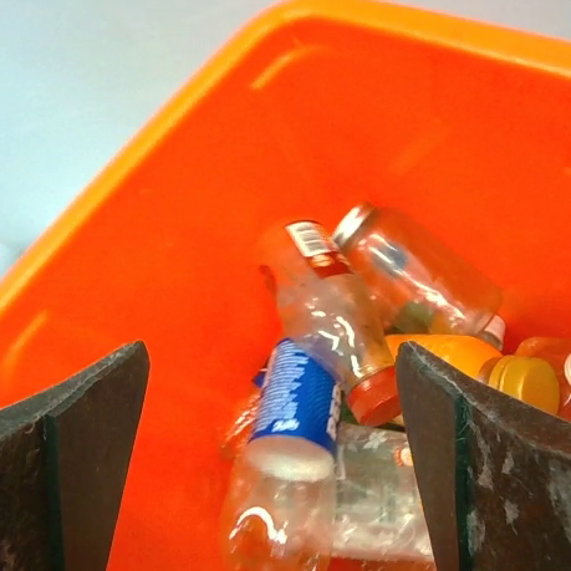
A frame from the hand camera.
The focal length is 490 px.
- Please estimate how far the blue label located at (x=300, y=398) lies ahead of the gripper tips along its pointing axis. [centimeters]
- 6.0 centimeters
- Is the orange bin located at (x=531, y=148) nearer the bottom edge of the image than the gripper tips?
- no
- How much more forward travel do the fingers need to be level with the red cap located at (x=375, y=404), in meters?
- 0.049 meters
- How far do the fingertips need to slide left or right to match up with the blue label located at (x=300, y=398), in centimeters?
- right by 1.3 centimeters
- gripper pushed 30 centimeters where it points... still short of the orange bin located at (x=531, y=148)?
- no
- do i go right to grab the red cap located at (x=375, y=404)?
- yes
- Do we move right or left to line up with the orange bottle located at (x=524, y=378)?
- right
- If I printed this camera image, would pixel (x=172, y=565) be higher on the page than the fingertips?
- no
